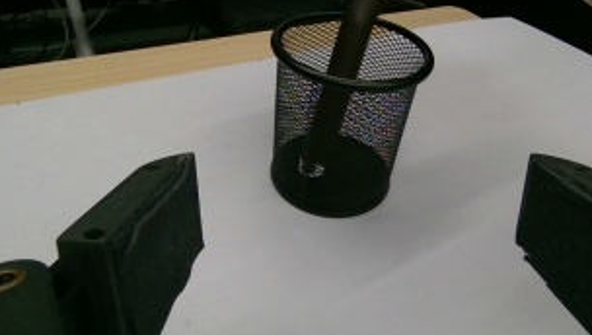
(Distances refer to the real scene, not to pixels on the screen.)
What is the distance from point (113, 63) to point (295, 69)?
27.7cm

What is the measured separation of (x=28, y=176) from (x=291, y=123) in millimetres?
170

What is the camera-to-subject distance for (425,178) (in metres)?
0.302

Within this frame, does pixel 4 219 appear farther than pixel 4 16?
No

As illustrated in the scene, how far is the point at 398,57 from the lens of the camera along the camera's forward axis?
25.4cm

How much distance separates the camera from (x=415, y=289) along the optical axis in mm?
230

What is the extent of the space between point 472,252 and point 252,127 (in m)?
0.184

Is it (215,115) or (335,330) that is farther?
(215,115)

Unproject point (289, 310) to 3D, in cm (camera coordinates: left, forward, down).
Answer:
(0.3, 21.7, 7.4)

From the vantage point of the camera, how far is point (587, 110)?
1.307 ft

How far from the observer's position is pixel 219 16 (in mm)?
1035

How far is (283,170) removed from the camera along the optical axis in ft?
0.877

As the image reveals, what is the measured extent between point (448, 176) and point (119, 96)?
10.45 inches

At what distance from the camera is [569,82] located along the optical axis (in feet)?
1.439

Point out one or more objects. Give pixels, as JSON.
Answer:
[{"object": "black mesh cup", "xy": [349, 129]}, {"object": "dark brown comb", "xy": [339, 51]}]

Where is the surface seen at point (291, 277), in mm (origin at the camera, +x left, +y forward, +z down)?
(2, 232, 60)

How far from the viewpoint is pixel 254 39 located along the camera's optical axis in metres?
0.488

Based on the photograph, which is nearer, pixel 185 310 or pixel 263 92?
pixel 185 310
